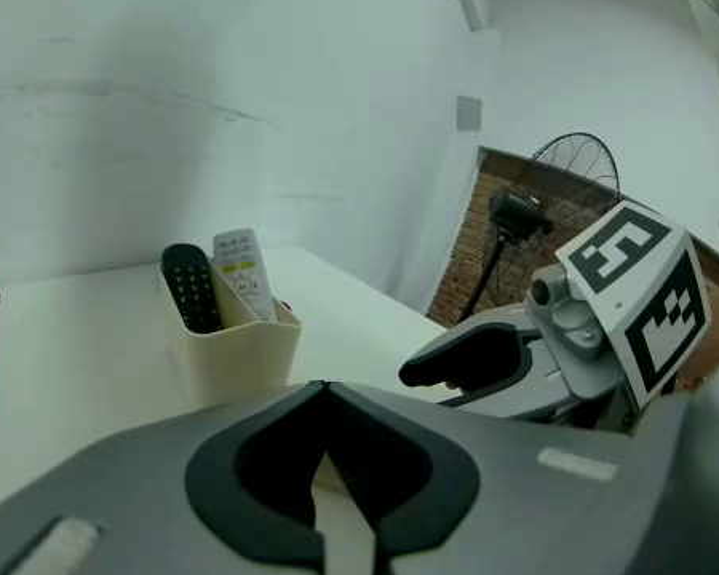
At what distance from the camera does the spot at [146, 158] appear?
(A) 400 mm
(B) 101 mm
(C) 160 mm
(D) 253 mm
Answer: D
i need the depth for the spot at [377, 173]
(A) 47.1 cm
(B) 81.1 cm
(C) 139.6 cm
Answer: B
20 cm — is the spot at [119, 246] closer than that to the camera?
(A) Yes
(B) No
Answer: B
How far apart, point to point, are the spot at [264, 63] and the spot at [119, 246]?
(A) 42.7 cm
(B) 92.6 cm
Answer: A
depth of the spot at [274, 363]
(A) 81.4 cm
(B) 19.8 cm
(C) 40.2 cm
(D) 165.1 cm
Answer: B
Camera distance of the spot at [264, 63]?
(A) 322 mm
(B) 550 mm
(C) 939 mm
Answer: A
